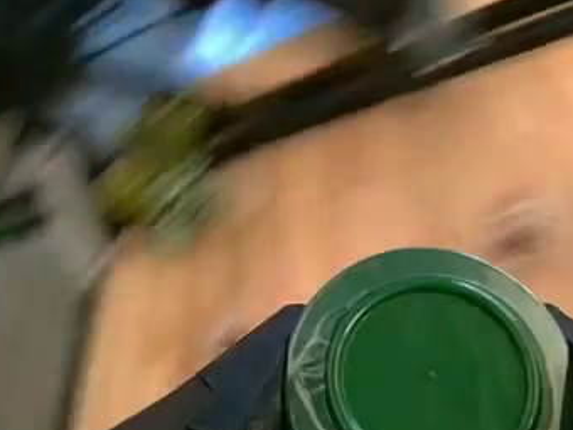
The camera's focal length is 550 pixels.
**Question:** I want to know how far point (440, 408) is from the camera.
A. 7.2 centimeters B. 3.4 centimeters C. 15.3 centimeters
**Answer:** A. 7.2 centimeters

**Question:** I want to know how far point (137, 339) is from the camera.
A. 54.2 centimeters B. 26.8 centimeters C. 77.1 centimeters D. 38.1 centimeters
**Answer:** A. 54.2 centimeters

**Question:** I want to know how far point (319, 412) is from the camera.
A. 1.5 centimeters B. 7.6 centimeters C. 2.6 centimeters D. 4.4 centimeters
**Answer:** B. 7.6 centimeters

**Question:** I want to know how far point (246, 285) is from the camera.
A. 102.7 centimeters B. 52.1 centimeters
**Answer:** B. 52.1 centimeters

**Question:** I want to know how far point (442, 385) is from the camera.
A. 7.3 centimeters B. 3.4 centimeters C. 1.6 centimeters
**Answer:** A. 7.3 centimeters

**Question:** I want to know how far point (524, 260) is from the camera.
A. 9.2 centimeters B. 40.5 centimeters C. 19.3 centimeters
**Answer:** B. 40.5 centimeters

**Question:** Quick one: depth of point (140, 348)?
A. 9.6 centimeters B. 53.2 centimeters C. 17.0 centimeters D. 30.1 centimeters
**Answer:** B. 53.2 centimeters

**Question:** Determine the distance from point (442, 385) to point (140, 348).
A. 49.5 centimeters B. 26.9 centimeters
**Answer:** A. 49.5 centimeters

